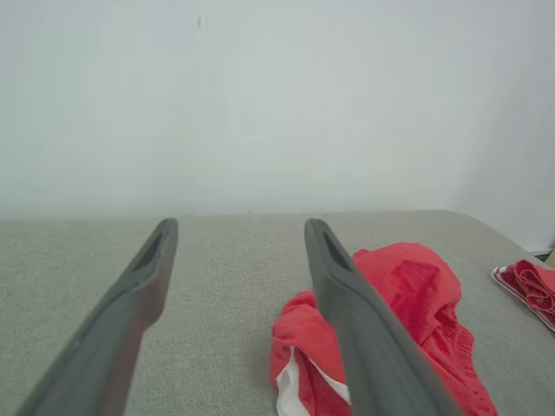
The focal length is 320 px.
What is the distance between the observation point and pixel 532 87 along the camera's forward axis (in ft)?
2.639

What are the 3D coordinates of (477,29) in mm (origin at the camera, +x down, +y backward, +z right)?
(-351, -655, 393)

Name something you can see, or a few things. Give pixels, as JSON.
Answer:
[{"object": "garment", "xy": [409, 317]}]

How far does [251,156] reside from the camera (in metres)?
0.586

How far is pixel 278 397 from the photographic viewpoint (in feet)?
0.770

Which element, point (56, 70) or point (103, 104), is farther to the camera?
point (103, 104)

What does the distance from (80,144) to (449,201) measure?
34.39 inches

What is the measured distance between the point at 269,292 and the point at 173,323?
101 millimetres

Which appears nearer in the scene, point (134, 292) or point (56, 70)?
point (134, 292)

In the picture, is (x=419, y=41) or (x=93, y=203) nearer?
(x=93, y=203)

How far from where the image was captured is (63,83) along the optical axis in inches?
15.79

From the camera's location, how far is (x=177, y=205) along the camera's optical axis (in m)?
0.575

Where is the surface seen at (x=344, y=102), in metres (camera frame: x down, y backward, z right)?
(-0.196, -0.609, 0.122)

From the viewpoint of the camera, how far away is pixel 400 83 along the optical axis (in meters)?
0.640

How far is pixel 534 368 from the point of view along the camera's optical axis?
35.4cm

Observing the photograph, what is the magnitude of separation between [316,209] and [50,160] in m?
0.514

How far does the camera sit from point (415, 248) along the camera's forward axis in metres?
0.359

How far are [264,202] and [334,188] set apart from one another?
16.0 centimetres
